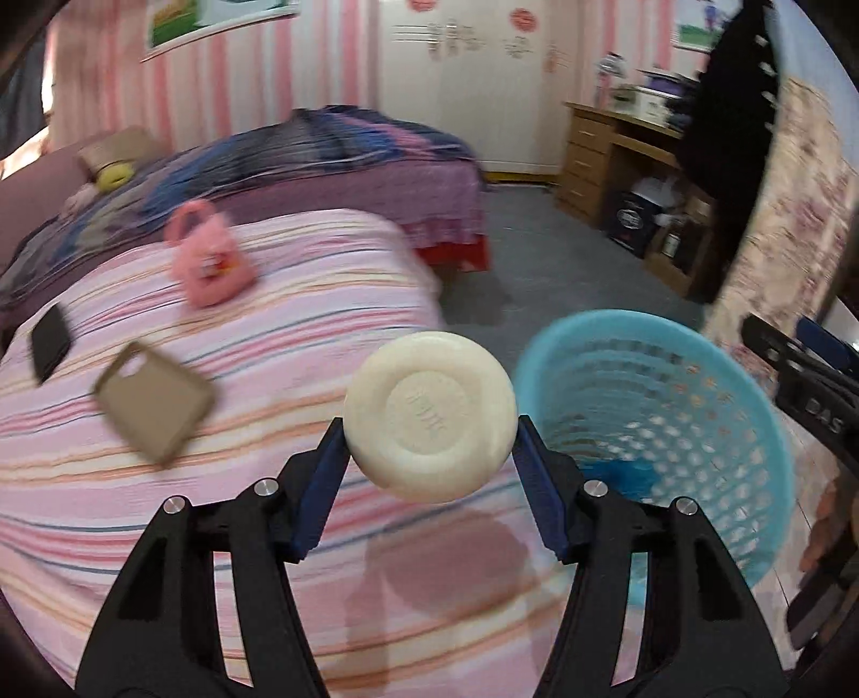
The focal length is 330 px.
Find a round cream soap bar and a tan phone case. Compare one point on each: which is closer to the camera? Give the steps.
Round cream soap bar: at (429, 416), depth: about 10.0 cm
Tan phone case: at (153, 403), depth: about 17.8 cm
Compare the depths: 10.0 < 17.8
Closer to the camera: round cream soap bar
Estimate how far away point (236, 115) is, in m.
1.82
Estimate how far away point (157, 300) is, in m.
0.27
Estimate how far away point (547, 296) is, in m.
1.18
